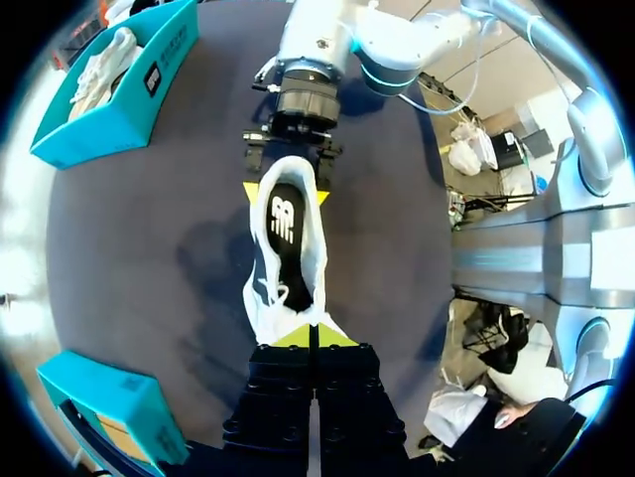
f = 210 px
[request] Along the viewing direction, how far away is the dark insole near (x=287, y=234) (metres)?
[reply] 0.283
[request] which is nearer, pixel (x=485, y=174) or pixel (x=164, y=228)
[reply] pixel (x=164, y=228)
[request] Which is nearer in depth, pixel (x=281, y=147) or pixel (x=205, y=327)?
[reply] pixel (x=205, y=327)
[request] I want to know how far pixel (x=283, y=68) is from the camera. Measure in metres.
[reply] 0.201
